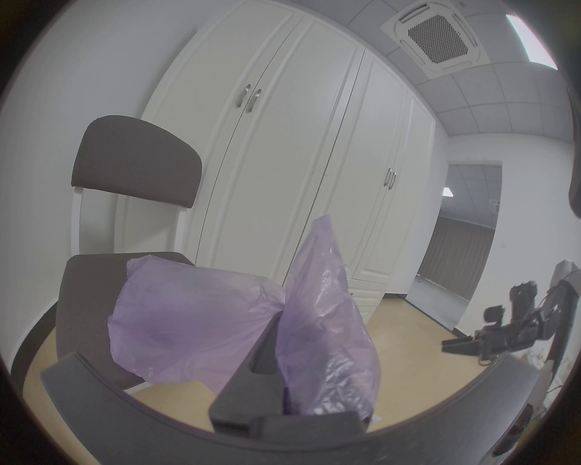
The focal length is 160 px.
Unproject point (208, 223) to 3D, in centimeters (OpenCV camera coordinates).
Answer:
(-31.4, -3.8, 55.7)

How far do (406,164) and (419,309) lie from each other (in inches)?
90.57

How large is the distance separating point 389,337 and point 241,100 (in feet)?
6.006

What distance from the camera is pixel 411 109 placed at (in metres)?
0.688

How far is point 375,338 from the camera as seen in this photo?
100.0 centimetres

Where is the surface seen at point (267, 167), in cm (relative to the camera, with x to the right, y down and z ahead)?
(-8.8, -25.2, 57.1)

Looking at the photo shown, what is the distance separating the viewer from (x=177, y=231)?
1.551ft

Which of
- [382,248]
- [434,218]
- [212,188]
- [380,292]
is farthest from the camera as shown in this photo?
[434,218]

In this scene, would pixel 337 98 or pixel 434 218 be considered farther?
pixel 434 218

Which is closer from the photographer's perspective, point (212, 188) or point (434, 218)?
point (212, 188)

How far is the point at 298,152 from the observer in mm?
588

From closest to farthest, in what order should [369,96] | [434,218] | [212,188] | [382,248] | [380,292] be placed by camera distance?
[212,188]
[369,96]
[382,248]
[380,292]
[434,218]

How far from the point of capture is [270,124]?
530 millimetres

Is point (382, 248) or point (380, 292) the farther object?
point (380, 292)

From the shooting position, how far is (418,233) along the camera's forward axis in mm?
1826

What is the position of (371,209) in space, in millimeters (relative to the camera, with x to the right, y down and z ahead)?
(430, -125, 768)

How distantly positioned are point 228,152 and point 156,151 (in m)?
0.253

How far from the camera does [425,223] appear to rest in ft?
6.051

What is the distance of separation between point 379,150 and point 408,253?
70.94 inches

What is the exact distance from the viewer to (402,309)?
5.581 ft

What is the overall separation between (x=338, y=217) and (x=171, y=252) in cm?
69.2

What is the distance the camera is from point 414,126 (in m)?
0.725

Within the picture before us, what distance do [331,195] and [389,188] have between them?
0.394 meters
